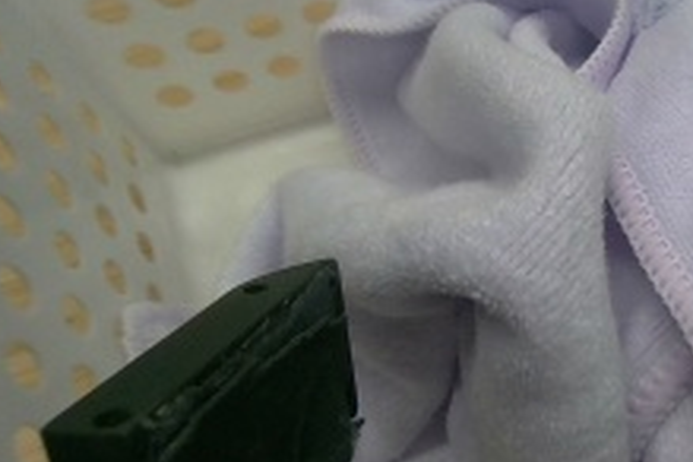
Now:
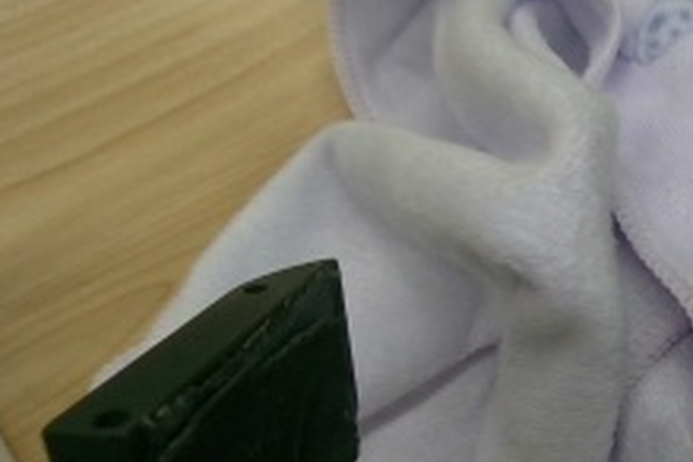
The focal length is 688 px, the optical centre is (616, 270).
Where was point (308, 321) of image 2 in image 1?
on the gripper
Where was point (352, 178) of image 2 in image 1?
moved
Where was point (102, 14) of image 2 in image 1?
out of view
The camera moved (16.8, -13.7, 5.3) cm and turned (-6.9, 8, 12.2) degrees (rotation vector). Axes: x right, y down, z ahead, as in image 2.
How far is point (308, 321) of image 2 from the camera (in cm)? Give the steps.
Same point in image 1: it moves with the camera, so can't triangulate
Depth ≈ 7.8 cm
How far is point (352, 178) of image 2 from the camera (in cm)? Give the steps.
Same point in image 1: it moved, so can't triangulate
Depth ≈ 16.6 cm
